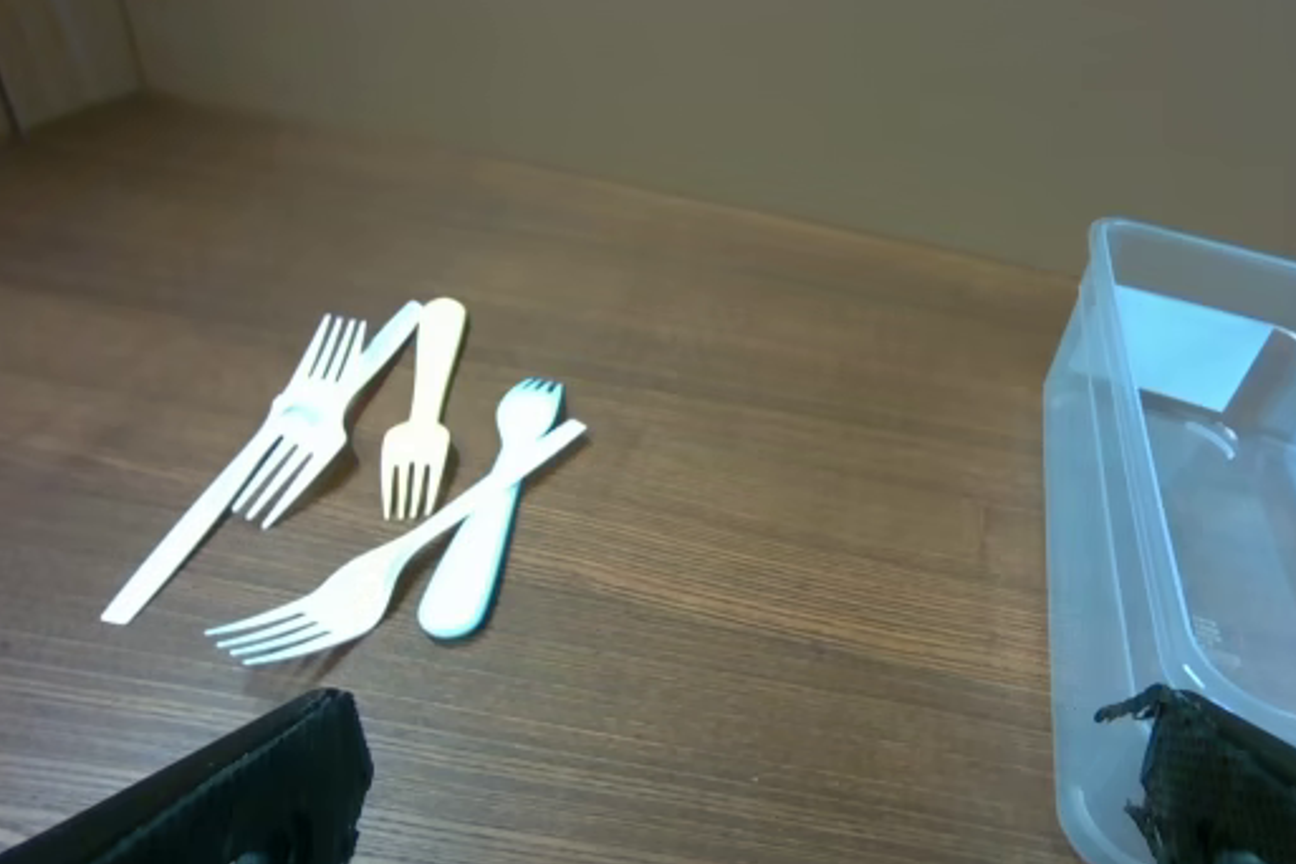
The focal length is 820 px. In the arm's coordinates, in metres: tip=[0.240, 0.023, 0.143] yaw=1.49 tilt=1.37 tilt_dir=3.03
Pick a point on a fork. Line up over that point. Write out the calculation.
Fork: pixel (334, 615)
Going straight down, the gripper lands: below the image
Gap right in the image ≈ -0.122 m
Gap up in the image ≈ 0.128 m
Image right, in the arm's axes = (cos(yaw), sin(yaw)) = (cos(1.49), sin(1.49)) = (0.081, 0.997)
Image up, in the arm's axes = (-sin(yaw), cos(yaw)) = (-0.997, 0.081)
Move = gap right × image right + gap up × image up = -0.122 × (0.081, 0.997) + 0.128 × (-0.997, 0.081) = (-0.137, -0.111) m
Target = tip + move = (0.240, 0.023) + (-0.137, -0.111) = (0.103, -0.088) m
Length of the move = √((-0.137)² + (-0.111)²) = 0.176 m
Lined up before moving (within 0.02 m)? 0.176 ≥ 0.02, so no
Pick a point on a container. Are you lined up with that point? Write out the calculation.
Container: pixel (1294, 526)
Going straight down, the gripper lands: below the image
Gap right in the image ≈ 0.293 m
Gap up in the image ≈ 0.239 m
Image right, in the arm's axes = (cos(yaw), sin(yaw)) = (cos(1.49), sin(1.49)) = (0.081, 0.997)
Image up, in the arm's axes = (-sin(yaw), cos(yaw)) = (-0.997, 0.081)
Move = gap right × image right + gap up × image up = 0.293 × (0.081, 0.997) + 0.239 × (-0.997, 0.081) = (-0.215, 0.311) m
Target = tip + move = (0.240, 0.023) + (-0.215, 0.311) = (0.025, 0.334) m
Length of the move = √((-0.215)² + 0.311²) = 0.378 m
Lined up (within 0.02 m)? 0.378 ≥ 0.02, so no
